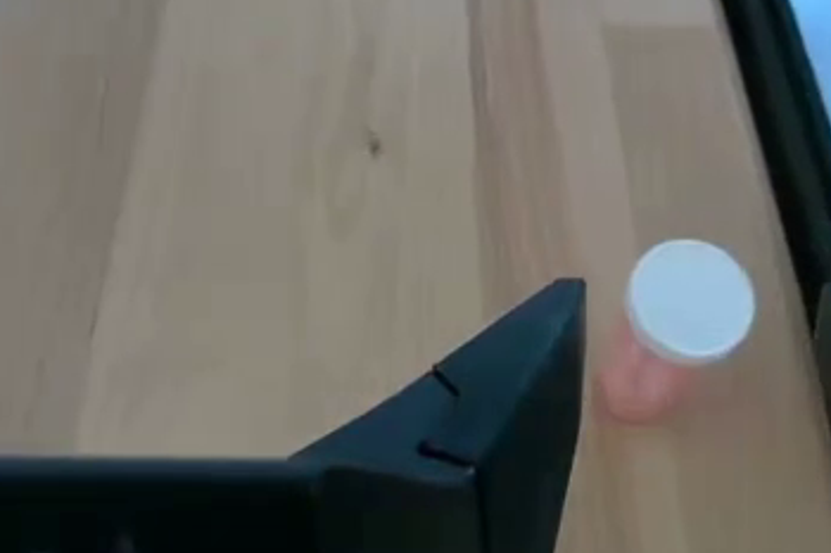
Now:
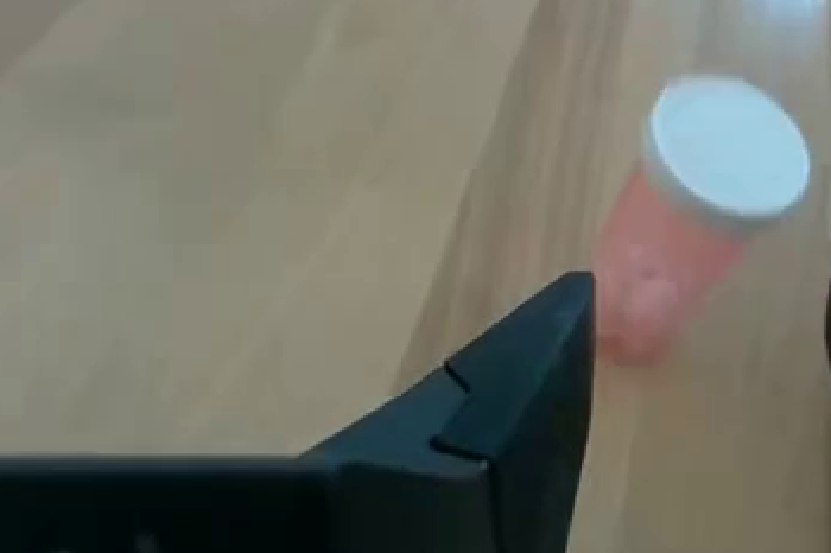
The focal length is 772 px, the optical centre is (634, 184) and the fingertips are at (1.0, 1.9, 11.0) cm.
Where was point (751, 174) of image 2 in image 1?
[717, 323]
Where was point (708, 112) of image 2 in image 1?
[671, 272]
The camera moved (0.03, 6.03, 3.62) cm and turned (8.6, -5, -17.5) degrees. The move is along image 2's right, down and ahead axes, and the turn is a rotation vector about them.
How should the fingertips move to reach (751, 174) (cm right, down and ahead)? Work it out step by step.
In image 1: (717, 323)
Lens distortion: small
Without the rotation = (717, 323) rotated by (-8.6, 5, 17.5) degrees = (723, 478)
Shift in y = 478 - 174 = 304 px
Pixels from centre = 478 - 184 = 294 px
Depth = (focal length · move down - pixels from centre · move ahead) / shift = (772 · 6.03 - 294 · 3.62) / 304 = (4655.16 - 1064.28) / 304 = 3590.88 / 304 = 11.8 cm
Right of the camera = (x - centre x) · depth / focal length = (751 - 634) · 11.8 / 772 = 1.8 cm
Down from the camera = (y - centre y) · depth / focal length = (174 - 184) · 11.8 / 772 = -0.2 cm
Offset = (right, down, depth) - fingertips = (1.8, -0.2, 11.8) - (1.0, 1.9, 11.0) = (0.8, -2.1, 0.8) cm
Would the fingertips close on that exact spot? no
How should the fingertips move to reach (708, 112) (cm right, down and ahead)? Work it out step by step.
In image 1: (671, 272)
Lens distortion: small
Without the rotation = (671, 272) rotated by (-8.6, 5, 17.5) degrees = (693, 409)
Shift in y = 409 - 112 = 297 px
Pixels from centre = 409 - 184 = 225 px
Depth = (focal length · move down - pixels from centre · move ahead) / shift = (772 · 6.03 - 225 · 3.62) / 297 = (4655.16 - 814.5) / 297 = 3840.66 / 297 = 12.9 cm
Right of the camera = (x - centre x) · depth / focal length = (708 - 634) · 12.9 / 772 = 1.2 cm
Down from the camera = (y - centre y) · depth / focal length = (112 - 184) · 12.9 / 772 = -1.2 cm
Offset = (right, down, depth) - fingertips = (1.2, -1.2, 12.9) - (1.0, 1.9, 11.0) = (0.2, -3.1, 1.9) cm
Would the fingertips close on that exact spot? no
